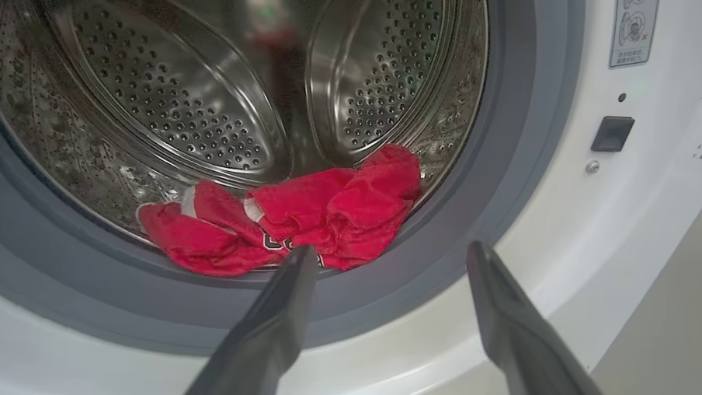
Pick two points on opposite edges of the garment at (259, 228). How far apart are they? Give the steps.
Actual size: about 20.3 cm
Edge pixels: (163, 248), (418, 196)
Size in the image = sqrt((418 - 163)^2 + (248 - 196)^2) = 260 px
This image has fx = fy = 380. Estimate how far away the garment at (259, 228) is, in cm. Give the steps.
Depth = focal length * actual size / size in the image = 380 * 20.3 / 260 = 29.7 cm
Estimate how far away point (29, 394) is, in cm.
23.4
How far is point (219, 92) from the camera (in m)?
0.495
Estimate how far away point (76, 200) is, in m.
0.262
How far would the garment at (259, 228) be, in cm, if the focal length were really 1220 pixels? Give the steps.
Depth = focal length * actual size / size in the image = 1220 * 20.3 / 260 = 95.3 cm
